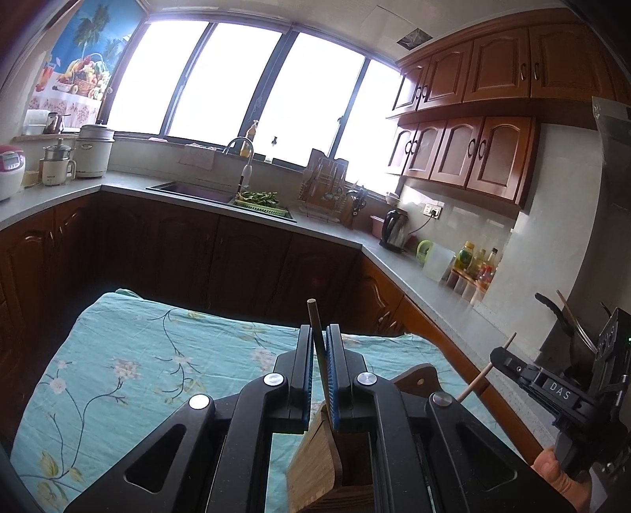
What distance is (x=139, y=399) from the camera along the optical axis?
21.4cm

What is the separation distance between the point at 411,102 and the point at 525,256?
4.282 ft

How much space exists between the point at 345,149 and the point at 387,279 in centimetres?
123.7

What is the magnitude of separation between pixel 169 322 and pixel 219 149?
1503 mm

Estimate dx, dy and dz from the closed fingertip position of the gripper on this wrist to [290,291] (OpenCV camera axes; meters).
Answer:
(-0.151, 0.076, 1.198)

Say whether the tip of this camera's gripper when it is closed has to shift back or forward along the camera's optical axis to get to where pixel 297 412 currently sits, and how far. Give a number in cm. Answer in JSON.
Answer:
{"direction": "back", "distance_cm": 6.0}

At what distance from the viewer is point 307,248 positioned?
1245mm

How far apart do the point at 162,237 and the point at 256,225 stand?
50.4 cm

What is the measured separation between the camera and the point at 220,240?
1.132 metres

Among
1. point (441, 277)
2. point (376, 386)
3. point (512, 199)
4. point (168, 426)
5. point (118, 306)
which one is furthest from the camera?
point (441, 277)

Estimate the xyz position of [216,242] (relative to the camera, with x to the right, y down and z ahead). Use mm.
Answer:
(-504, -143, 1132)

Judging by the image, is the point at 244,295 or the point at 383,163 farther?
the point at 383,163

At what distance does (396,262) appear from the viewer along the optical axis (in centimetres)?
118.7

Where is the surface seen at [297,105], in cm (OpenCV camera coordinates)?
(-16.0, -124.3, 152.3)

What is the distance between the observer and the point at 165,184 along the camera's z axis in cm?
124.1

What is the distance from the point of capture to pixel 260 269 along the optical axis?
124.0 cm

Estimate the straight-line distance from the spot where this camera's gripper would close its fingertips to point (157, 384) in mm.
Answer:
273

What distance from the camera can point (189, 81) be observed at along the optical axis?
4.075 ft

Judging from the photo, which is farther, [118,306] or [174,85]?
[174,85]

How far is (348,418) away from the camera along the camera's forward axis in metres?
0.069

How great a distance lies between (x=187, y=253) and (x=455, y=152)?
1535 millimetres

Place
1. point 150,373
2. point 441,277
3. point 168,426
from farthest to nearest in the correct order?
point 441,277, point 150,373, point 168,426

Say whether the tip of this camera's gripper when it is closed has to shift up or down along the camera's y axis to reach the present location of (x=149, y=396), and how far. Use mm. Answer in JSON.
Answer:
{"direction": "down", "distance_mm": 126}

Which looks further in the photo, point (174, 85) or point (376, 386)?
point (174, 85)

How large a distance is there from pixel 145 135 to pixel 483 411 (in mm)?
2381

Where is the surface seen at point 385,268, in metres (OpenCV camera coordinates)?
(0.299, -0.011, 1.064)

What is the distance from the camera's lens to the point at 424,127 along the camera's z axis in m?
1.379
